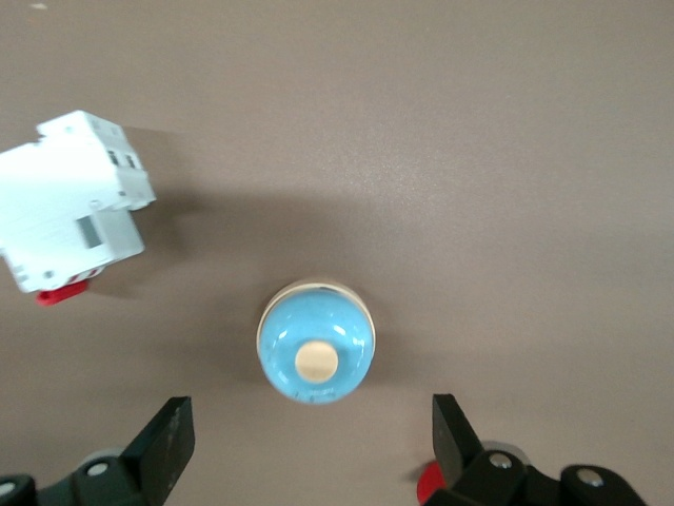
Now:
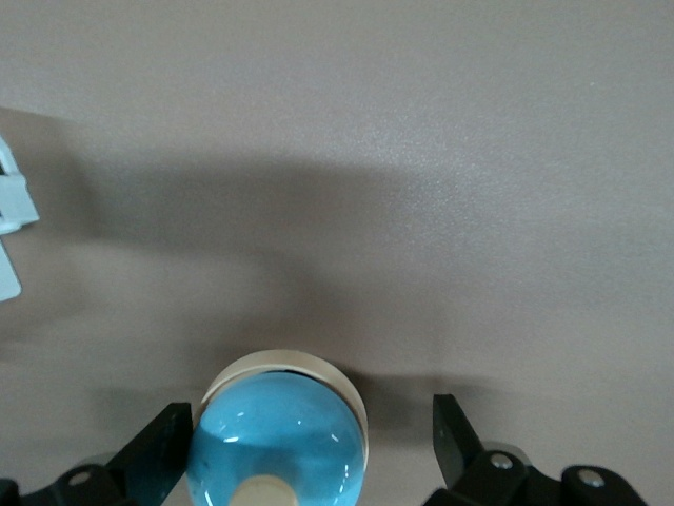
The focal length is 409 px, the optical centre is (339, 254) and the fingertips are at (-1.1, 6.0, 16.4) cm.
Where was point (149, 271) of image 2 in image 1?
[230, 231]
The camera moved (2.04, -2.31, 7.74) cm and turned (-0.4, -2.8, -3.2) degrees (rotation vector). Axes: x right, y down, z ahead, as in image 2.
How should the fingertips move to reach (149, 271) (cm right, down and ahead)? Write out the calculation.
Match in image 1: (230, 231)
Lens distortion: small
Without the rotation = (230, 231) rotated by (0.4, 2.8, 3.2) degrees = (253, 223)
Disparity in x = 253 - 149 = 104 px
Pixels from centre = 253 - 339 = -86 px
Depth = (focal length · move right - pixels from centre · move ahead) / disparity = (409 · 2.04 - (-86) · 7.74) / 104 = (834.36 - (-665.64)) / 104 = 1500 / 104 = 14.4 cm
Right of the camera = (x - centre x) · depth / focal length = (149 - 339) · 14.4 / 409 = -6.7 cm
Down from the camera = (y - centre y) · depth / focal length = (271 - 254) · 14.4 / 409 = 0.6 cm
Offset = (right, down, depth) - fingertips = (-6.7, 0.6, 14.4) - (-1.1, 6.0, 16.4) = (-5.6, -5.4, -2.0) cm
Would the fingertips close on that exact spot? no
